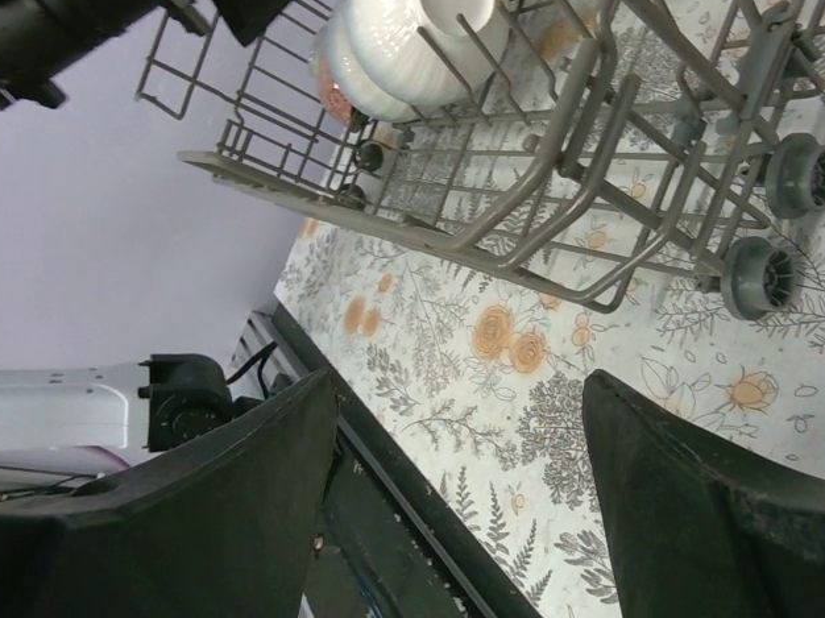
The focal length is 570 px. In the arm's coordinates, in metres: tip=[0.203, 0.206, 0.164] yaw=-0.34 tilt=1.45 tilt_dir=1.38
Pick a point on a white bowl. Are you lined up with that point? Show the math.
White bowl: at (388, 11)
Spot straight below the gripper: (752, 467)
Gap right in the picture ≈ -0.093 m
Gap up in the picture ≈ 0.281 m
Picture right, in the arm's axes = (cos(yaw), sin(yaw)) = (cos(-0.34), sin(-0.34)) = (0.943, -0.333)
Picture up, in the arm's axes = (-sin(yaw), cos(yaw)) = (0.333, 0.943)
Move = gap right * picture right + gap up * picture up = -0.093 * (0.943, -0.333) + 0.281 * (0.333, 0.943) = (0.006, 0.296) m
Goal = tip + move = (0.203, 0.206) + (0.006, 0.296) = (0.209, 0.502) m
Distance to move = sqrt(0.006^2 + 0.296^2) = 0.296 m
Lined up (within 0.02 m)? 0.296 >= 0.02, so no
